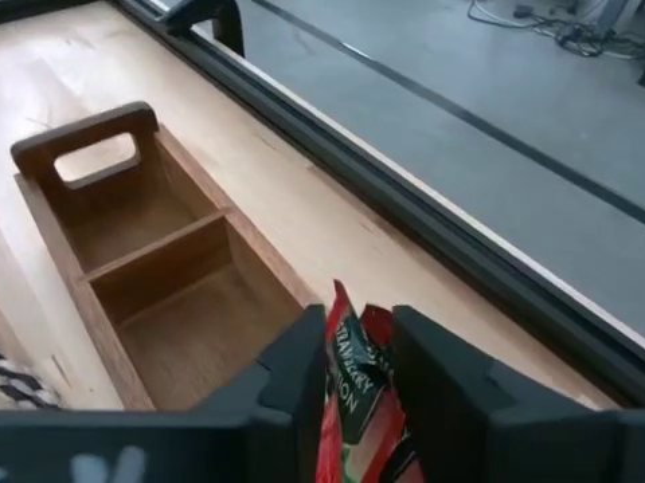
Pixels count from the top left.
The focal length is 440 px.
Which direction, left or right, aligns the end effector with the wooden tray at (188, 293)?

Left, no doubt.

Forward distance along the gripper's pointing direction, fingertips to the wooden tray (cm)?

10.2 centimetres or so.

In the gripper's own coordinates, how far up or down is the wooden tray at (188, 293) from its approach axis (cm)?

Shift 4.5 centimetres down.

